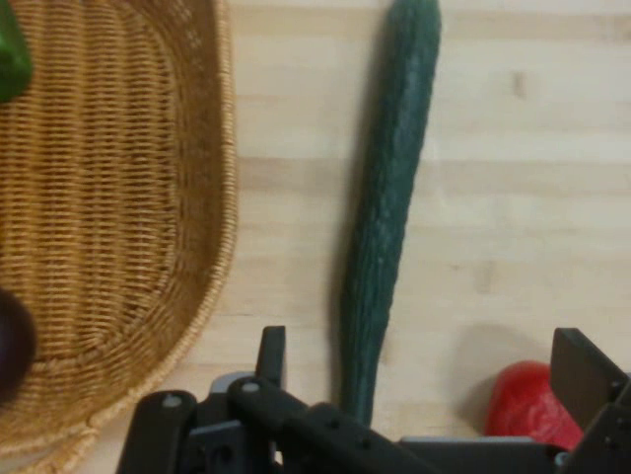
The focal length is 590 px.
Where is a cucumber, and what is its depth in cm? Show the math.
Position in the image: (412, 22)
Edge pixels: (360, 205), (407, 213)
Size in pixels = √((407 − 360)² + (213 − 205)²) = 48 px
True size ≈ 3.1 cm
Distance = focal length × true size / size in pixels = 590 × 3.1 / 48 = 38.1 cm
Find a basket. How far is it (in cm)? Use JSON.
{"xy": [119, 177], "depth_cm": 41.1}
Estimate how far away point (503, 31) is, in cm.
44.7
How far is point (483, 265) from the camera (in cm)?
41.1
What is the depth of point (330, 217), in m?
0.41
